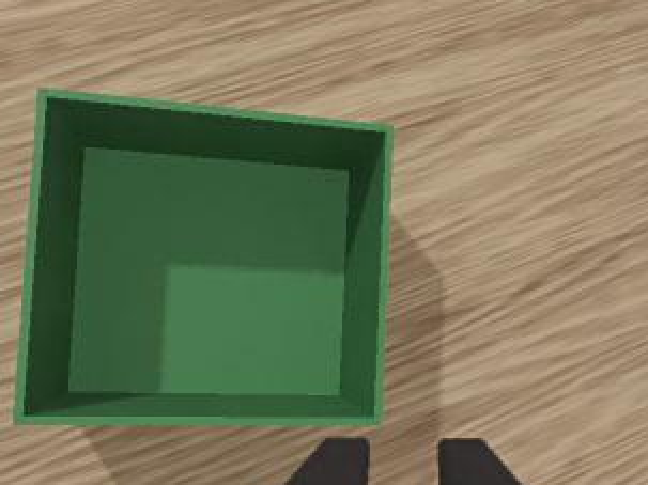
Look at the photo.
depth of the surface at (110, 364)	28.3 cm
measured depth of the surface at (31, 374)	22.2 cm
greater camera distance (the bin at (202, 266), the surface at (125, 107))	The bin at (202, 266)
the surface at (268, 345) camera depth	29.2 cm
distance from camera to the surface at (302, 65)	30.8 cm
the surface at (477, 272) depth (from camera)	31.0 cm
line length the bin at (202, 266) to the surface at (31, 374)	8.4 cm
